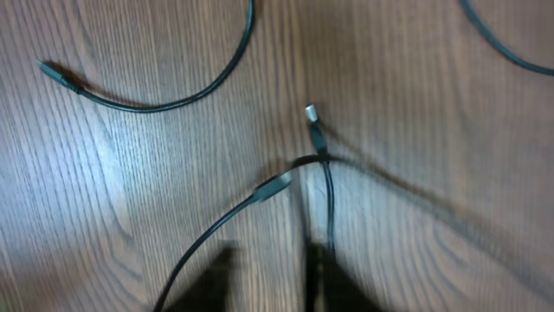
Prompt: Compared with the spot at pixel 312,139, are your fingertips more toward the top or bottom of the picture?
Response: Bottom.

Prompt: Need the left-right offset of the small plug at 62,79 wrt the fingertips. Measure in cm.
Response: 16.9 centimeters left.

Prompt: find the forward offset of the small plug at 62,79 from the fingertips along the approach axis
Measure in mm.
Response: 153 millimeters.

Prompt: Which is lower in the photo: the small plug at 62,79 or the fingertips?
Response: The fingertips.

